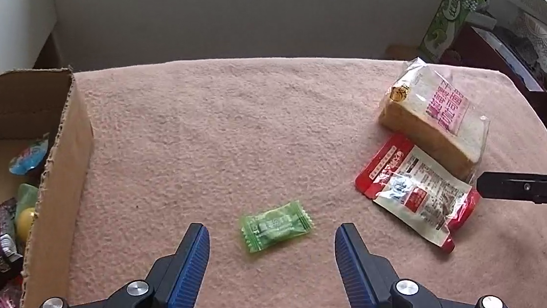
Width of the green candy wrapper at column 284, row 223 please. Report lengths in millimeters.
22
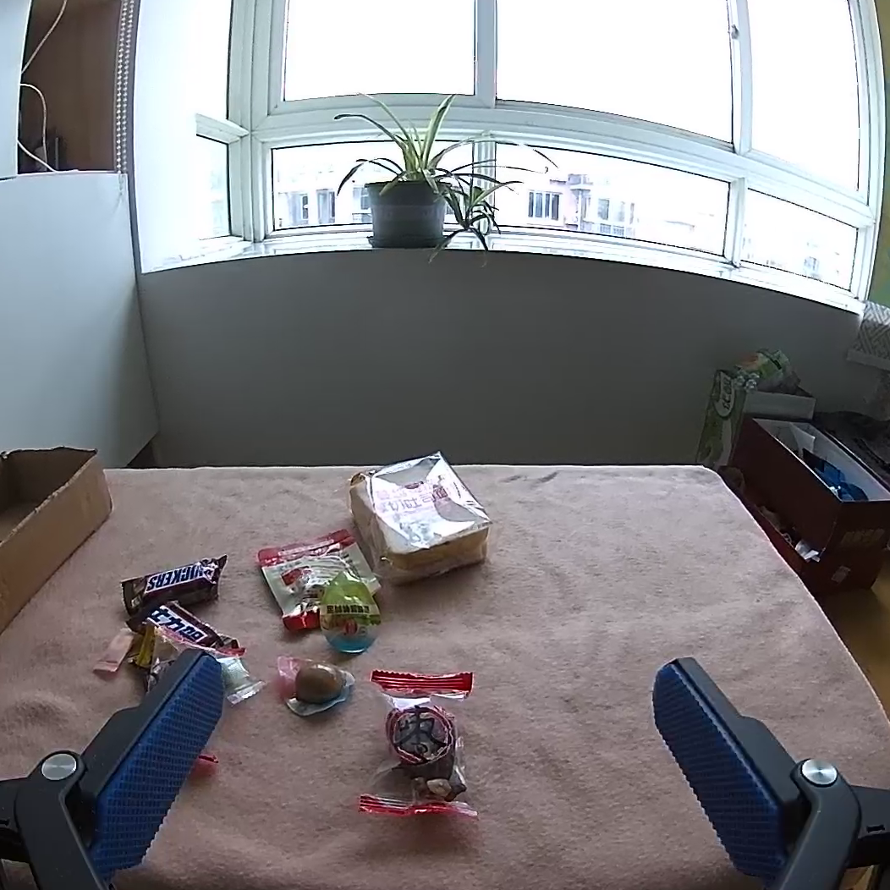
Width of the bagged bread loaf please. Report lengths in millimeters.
96
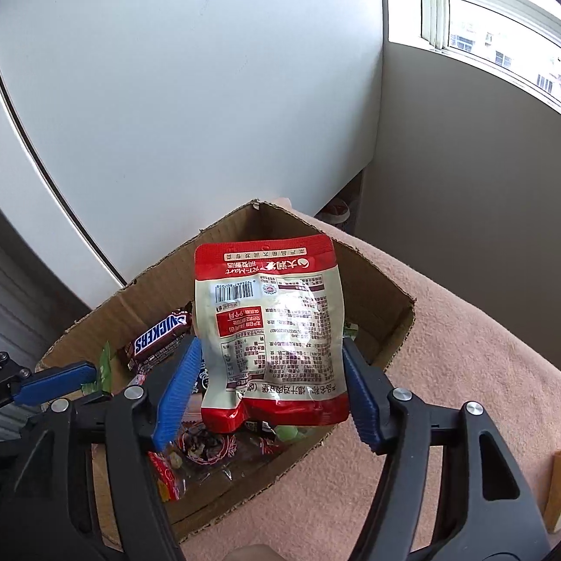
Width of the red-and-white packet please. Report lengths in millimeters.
64
